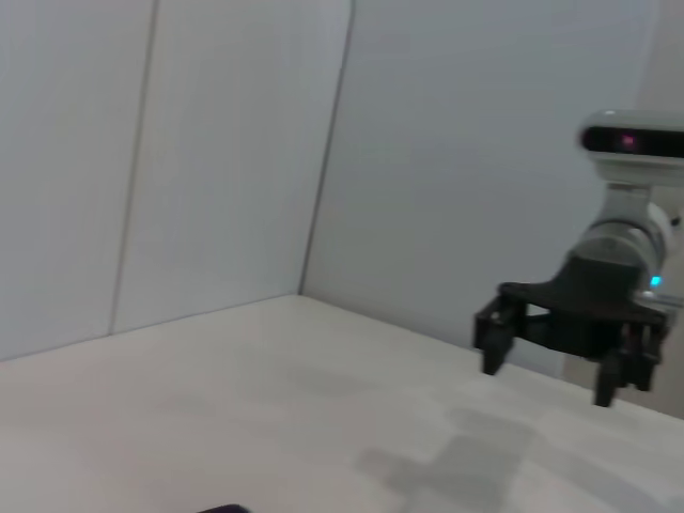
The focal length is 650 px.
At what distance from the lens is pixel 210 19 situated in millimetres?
660

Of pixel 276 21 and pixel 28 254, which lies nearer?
pixel 28 254

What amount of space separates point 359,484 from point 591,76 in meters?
0.612

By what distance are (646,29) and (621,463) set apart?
523mm

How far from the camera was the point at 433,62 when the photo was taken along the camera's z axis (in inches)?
35.33

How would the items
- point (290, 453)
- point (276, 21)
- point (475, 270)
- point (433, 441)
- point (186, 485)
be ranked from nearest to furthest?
point (186, 485) → point (290, 453) → point (433, 441) → point (276, 21) → point (475, 270)

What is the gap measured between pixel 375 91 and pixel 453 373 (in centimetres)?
41.4

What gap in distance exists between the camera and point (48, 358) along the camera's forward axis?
57.4 centimetres

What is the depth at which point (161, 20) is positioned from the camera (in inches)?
23.64

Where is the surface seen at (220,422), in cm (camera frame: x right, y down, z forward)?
(-9.1, 13.1, 52.3)

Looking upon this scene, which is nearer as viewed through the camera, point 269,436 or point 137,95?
point 269,436

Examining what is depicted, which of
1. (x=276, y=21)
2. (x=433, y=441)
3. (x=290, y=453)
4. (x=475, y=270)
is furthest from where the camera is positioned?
(x=475, y=270)

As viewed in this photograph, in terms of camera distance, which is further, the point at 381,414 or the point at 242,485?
the point at 381,414

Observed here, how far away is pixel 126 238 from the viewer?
0.630 metres

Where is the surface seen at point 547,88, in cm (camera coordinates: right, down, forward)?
(27.4, -22.1, 84.7)

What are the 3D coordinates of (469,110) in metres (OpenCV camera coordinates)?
(0.182, -0.202, 0.884)

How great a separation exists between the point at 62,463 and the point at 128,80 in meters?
0.332

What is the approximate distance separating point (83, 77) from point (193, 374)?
0.904 ft

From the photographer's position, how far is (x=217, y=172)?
733 mm

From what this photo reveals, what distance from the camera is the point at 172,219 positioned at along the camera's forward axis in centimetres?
68.4

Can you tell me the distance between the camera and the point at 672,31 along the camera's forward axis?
1.616 m

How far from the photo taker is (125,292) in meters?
0.648

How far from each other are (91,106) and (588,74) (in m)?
0.602
